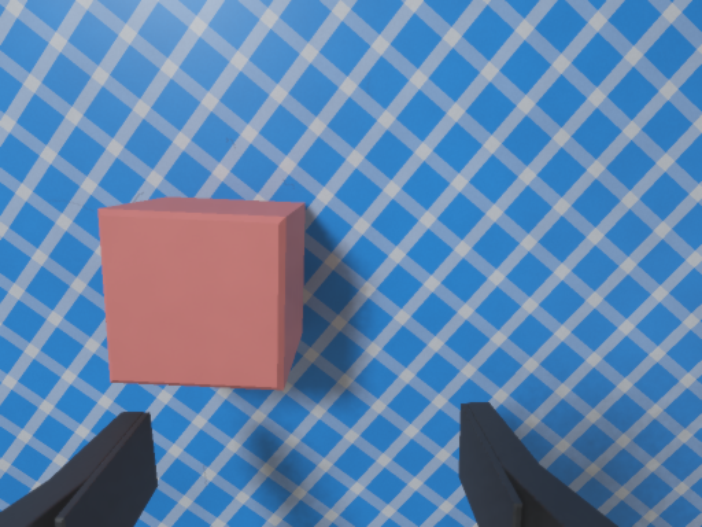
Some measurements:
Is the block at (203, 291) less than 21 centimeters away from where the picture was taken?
Yep.

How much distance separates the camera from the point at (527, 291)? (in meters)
The depth is 0.16 meters.

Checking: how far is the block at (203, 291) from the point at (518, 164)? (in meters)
I'd say 0.10 meters.

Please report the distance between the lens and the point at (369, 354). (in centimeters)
That's 16 centimeters.

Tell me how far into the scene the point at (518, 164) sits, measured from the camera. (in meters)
Roughly 0.15 meters.

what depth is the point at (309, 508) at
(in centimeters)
The camera is 17 centimeters from the point at (309, 508).

